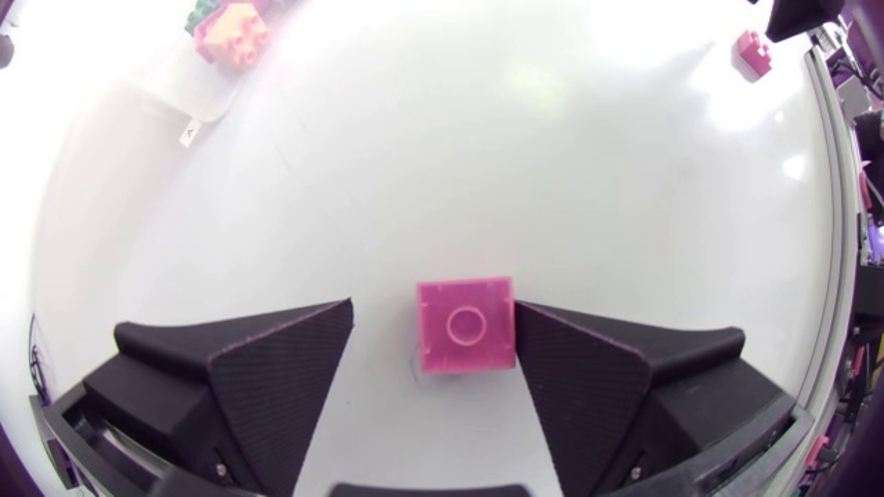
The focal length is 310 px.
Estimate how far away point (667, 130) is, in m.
0.12
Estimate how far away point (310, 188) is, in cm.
13.5
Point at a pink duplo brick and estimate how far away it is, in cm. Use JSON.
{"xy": [464, 305], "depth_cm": 9.9}
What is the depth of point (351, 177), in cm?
13.4
